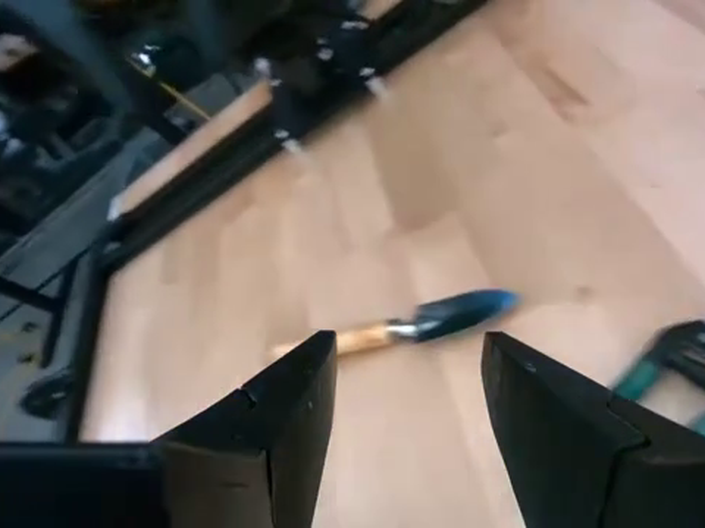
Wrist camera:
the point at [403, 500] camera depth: 0.27 m
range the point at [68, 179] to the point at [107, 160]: 0.35 m
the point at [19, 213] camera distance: 3.55 m
